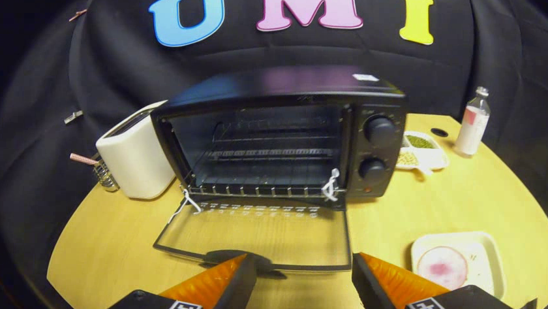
- How much distance separates the camera from the white toaster at x=136, y=155 in centimeters? No need to be exact.
- 32 cm
- Roughly how far is the white toaster at x=136, y=155 from the small bottle at x=473, y=122 in the actual scene in centimeters? No need to be exact.
- 69 cm
- What's the depth of the small bottle at x=473, y=122 in this frame in centimeters? No need to be exact.
- 32 cm
- Need depth of pixel x=244, y=39 from the camera. Report lengths in centimeters. No need to be exact.
- 62 cm
- Please tell me whether pixel x=315, y=212 or pixel x=432, y=95 is farther from the camera.
- Pixel x=432, y=95
- So which is further, pixel x=151, y=150 or pixel x=340, y=165?
- Pixel x=151, y=150
- Depth reading at pixel x=293, y=226 in centimeters? No need to be exact.
- 29 cm
